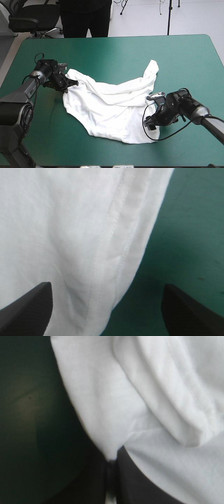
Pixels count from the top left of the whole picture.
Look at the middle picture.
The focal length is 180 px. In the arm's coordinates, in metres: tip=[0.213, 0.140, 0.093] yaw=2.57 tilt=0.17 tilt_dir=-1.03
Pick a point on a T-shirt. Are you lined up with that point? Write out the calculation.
T-shirt: pixel (62, 234)
Where the gripper would land: (109, 288)
Error right in the picture ≈ -0.035 m
Error up in the picture ≈ 0.037 m
Picture right, in the arm's axes = (cos(yaw), sin(yaw)) = (cos(2.57), sin(2.57)) = (-0.841, 0.541)
Picture up, in the arm's axes = (-sin(yaw), cos(yaw)) = (-0.541, -0.841)
Move = error right · picture right + error up · picture up = -0.035 · (-0.841, 0.541) + 0.037 · (-0.541, -0.841) = (0.009, -0.050) m
New position = tip + move = (0.213, 0.140) + (0.009, -0.050) = (0.222, 0.090) m
Distance to move = √(0.009² + (-0.050)²) = 0.051 m
Lined up (within 0.02 m)? 0.051 ≥ 0.02, so no
